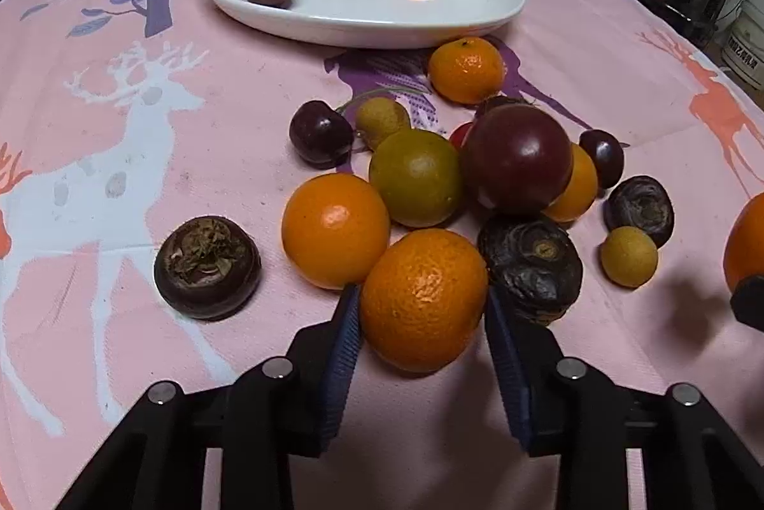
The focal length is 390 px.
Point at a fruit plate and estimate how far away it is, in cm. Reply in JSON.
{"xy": [345, 1], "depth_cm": 26.4}
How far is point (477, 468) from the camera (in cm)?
10.4
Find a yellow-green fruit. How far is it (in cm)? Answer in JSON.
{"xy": [628, 255], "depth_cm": 14.7}
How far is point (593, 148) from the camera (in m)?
0.177
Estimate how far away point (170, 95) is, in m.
0.180
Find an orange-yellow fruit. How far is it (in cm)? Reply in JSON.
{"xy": [423, 295], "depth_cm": 10.2}
